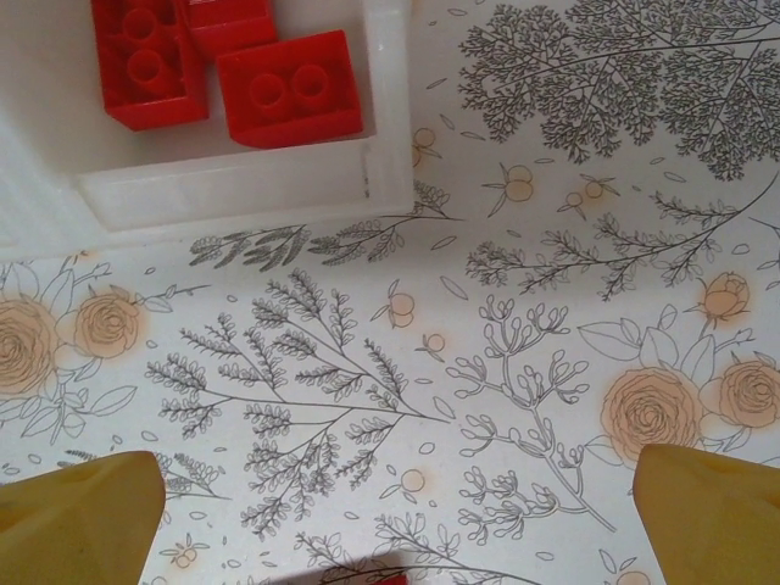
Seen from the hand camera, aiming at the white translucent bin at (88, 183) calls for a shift up.
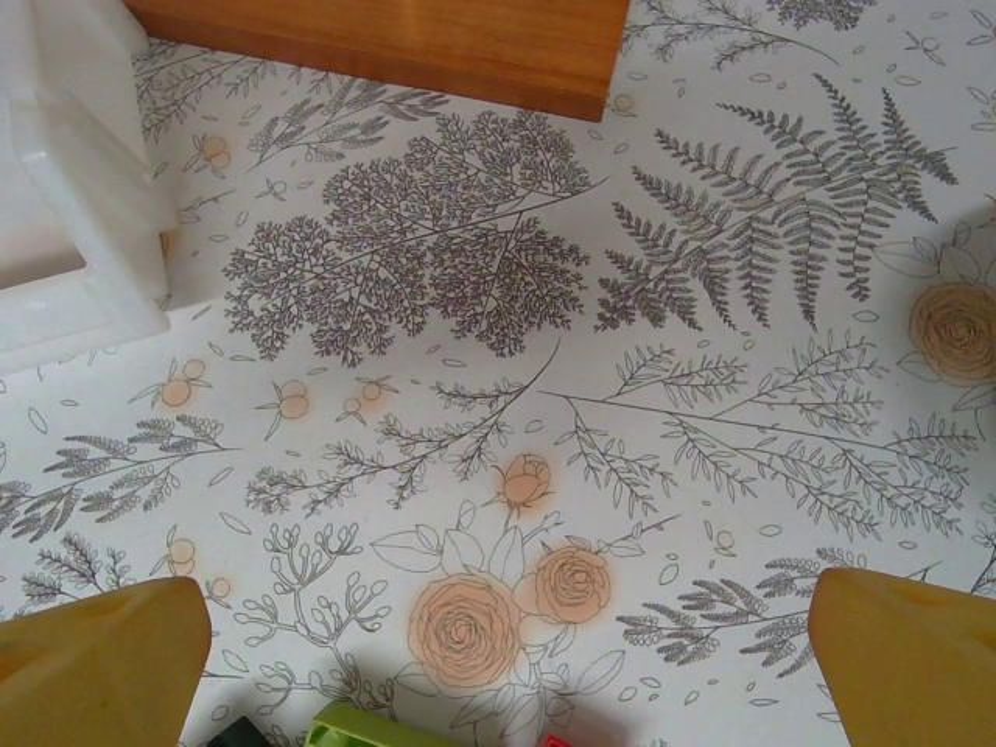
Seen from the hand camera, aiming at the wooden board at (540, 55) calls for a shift up.
